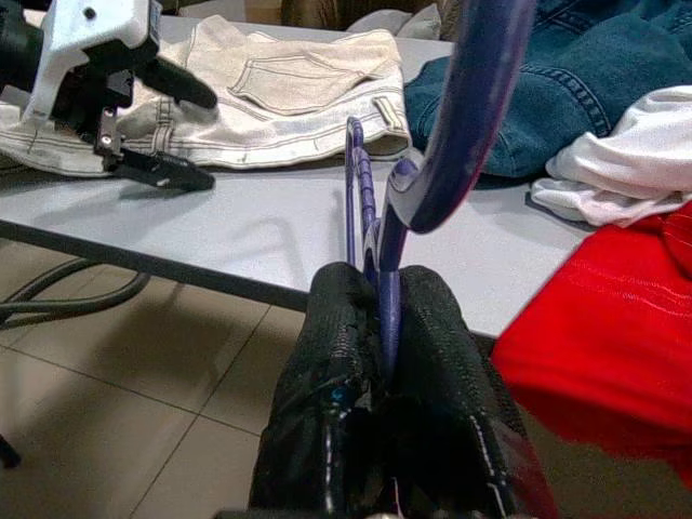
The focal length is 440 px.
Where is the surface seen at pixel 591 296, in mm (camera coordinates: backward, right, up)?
(-214, 120, -23)

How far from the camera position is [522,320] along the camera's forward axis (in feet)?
0.683

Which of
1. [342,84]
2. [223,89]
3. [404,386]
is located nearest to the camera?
[404,386]

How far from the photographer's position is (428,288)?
7.6cm

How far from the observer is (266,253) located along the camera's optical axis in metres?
0.256

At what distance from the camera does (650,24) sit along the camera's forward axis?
307 millimetres

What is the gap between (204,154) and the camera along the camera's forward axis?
0.348 metres

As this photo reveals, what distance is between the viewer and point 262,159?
13.56 inches

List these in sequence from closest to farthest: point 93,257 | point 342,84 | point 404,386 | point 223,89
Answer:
point 404,386
point 93,257
point 223,89
point 342,84

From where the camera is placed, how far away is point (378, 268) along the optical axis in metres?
0.077

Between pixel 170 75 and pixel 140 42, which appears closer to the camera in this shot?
pixel 140 42

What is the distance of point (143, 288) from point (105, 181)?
1020 millimetres

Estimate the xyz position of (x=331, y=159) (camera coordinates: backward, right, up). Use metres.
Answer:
(-0.363, -0.014, 0.076)

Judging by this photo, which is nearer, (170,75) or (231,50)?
(170,75)

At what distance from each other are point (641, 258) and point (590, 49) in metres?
0.165

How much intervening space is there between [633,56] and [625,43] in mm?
13

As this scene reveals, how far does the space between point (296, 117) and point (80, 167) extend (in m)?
0.172

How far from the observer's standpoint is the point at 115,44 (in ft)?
0.724

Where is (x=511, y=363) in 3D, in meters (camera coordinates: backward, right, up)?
(-0.192, 0.073, -0.050)

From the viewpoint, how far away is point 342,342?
0.063 m

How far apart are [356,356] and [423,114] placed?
0.361 meters

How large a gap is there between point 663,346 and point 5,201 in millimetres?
384

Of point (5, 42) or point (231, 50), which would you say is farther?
point (231, 50)
